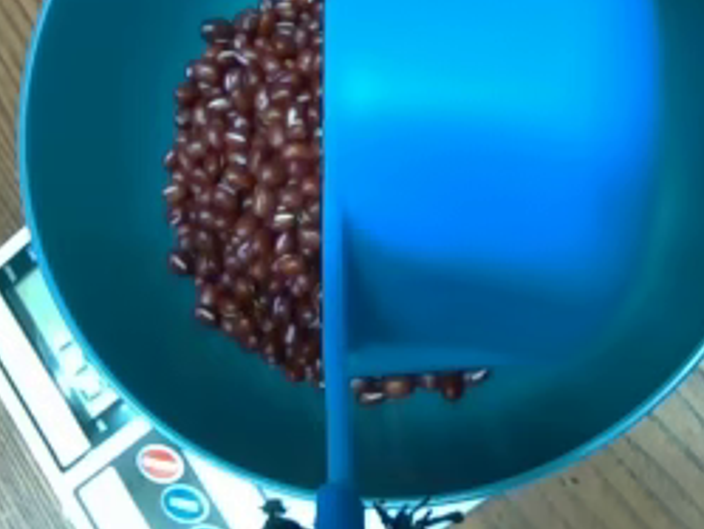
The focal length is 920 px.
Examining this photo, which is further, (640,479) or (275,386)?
(640,479)

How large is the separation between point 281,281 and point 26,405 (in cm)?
11.7

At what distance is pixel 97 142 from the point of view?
0.23 metres

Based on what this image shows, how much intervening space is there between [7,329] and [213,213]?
104 mm

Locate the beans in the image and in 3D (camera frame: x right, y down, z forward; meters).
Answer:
(236,199), at (-0.030, -0.017, 0.240)

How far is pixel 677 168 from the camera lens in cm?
21.0

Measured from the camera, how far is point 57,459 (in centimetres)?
29.7

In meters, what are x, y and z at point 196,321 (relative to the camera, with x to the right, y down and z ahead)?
(-0.041, 0.015, 0.244)

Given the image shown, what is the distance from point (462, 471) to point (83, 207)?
110mm

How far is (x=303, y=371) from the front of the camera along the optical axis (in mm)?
240

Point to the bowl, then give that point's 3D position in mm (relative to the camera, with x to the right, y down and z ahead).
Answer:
[106,29], at (-61, -59, 230)

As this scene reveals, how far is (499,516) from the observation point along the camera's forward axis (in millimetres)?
280

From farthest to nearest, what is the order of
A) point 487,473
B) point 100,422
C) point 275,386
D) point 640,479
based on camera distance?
point 100,422 > point 640,479 > point 275,386 > point 487,473

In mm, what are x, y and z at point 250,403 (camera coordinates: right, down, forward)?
(-25, 34, 225)

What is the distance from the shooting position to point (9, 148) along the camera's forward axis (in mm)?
328

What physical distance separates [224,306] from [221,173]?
3.5 cm

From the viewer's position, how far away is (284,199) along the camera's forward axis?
234 millimetres

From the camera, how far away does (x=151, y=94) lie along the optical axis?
0.820 feet

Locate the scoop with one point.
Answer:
[482, 100]

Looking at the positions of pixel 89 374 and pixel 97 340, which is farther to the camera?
pixel 89 374
